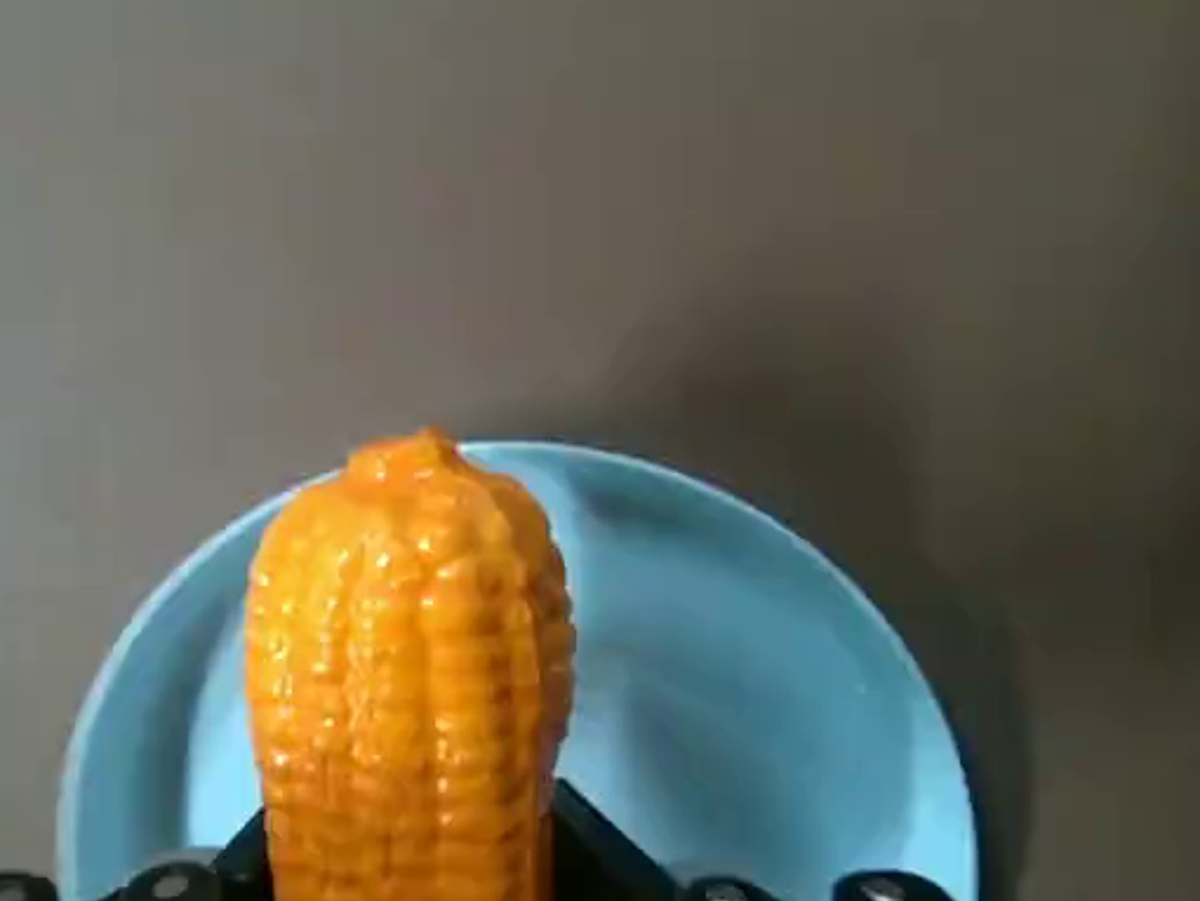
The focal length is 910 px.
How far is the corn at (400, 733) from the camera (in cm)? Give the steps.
True span ≈ 3.8 cm
Edges: (250, 733), (563, 733)
Apparent span = 563 − 250 = 313 px
Depth = focal length × true span / apparent span = 910 × 3.8 / 313 = 11.0 cm
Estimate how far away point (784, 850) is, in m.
0.208
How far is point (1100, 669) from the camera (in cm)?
20.2
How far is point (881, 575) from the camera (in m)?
0.202
